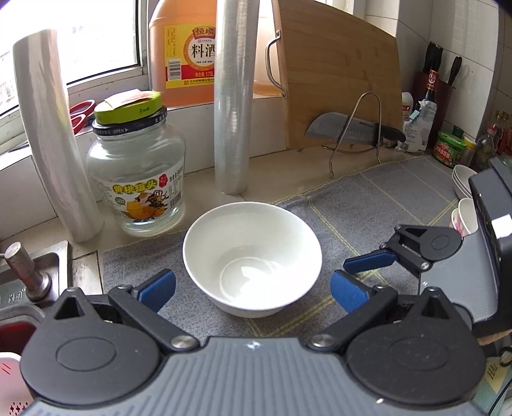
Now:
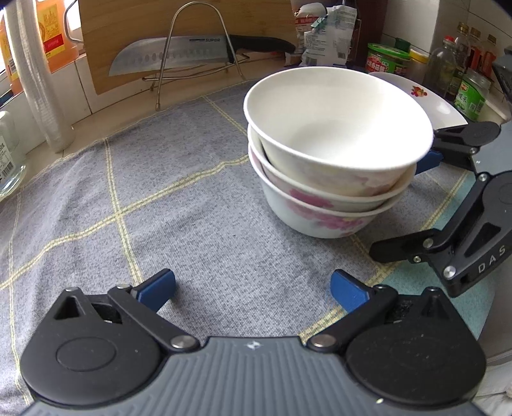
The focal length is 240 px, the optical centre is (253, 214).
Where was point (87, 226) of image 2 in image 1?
hidden
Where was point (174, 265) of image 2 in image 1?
hidden
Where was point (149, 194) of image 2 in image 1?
hidden
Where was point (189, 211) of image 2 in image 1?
hidden
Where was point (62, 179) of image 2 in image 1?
hidden
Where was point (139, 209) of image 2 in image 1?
hidden
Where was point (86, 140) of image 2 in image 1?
[270, 191]
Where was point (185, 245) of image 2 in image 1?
hidden
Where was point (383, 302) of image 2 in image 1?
on the gripper
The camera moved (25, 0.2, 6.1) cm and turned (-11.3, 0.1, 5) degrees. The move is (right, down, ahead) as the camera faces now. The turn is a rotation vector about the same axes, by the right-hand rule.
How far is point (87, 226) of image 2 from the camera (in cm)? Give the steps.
Match in image 1: hidden, so can't triangulate
Estimated depth ≈ 17.2 cm
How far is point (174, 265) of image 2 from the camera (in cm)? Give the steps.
Match in image 1: hidden, so can't triangulate
Estimated depth ≈ 15.5 cm
